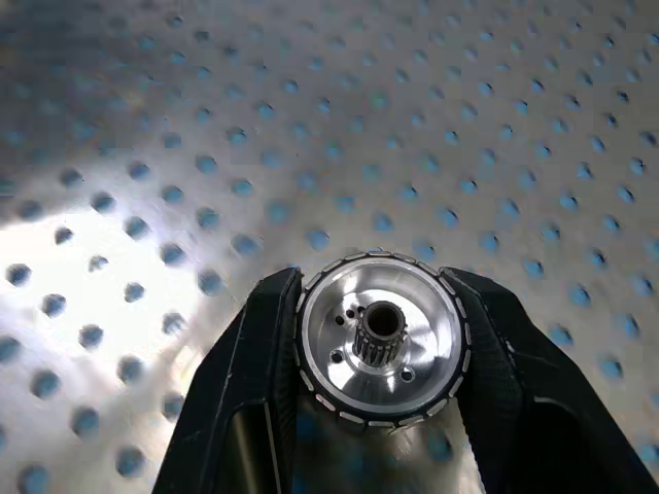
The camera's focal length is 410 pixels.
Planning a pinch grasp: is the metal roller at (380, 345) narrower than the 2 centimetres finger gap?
no
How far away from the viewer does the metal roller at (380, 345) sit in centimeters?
approx. 8.0 centimetres
